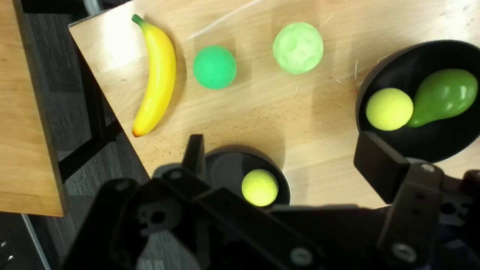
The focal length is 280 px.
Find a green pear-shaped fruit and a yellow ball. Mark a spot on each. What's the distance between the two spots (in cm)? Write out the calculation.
Green pear-shaped fruit: at (446, 93), depth ≈ 33.8 cm
Yellow ball: at (389, 109), depth ≈ 34.5 cm
Gap in the image plane ≈ 6.9 cm
Depth gap = 34.5 − 33.8 = 0.7 cm
Straight-line distance = √(gap in the image plane² + depth gap²) = √(6.9² + 0.7²) = 6.9 cm
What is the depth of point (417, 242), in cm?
7.0
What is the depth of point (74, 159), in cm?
90.3
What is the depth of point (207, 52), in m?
0.35
